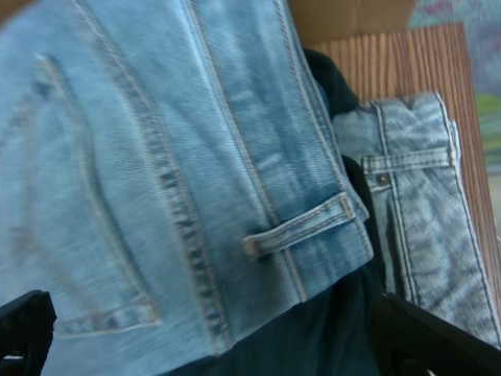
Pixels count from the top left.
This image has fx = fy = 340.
The denim at 151,111, left of the hand or right of it?
From what I can see, left.
If the hand keeps moving straight where it points, how far until the fingertips are level with the denim at 151,111?
I'd say 10.3 cm.
